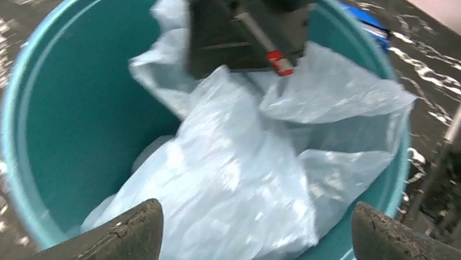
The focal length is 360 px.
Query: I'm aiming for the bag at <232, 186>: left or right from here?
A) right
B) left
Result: B) left
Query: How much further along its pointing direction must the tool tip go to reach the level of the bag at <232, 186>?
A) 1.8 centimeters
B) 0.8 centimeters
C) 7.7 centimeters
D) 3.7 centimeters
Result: D) 3.7 centimeters
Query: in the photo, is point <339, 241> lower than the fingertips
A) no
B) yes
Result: B) yes
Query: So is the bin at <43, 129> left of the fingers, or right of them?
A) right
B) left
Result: B) left
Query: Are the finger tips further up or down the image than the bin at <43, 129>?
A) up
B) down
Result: B) down
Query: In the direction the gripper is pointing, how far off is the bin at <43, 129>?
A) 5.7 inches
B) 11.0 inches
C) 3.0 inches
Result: C) 3.0 inches
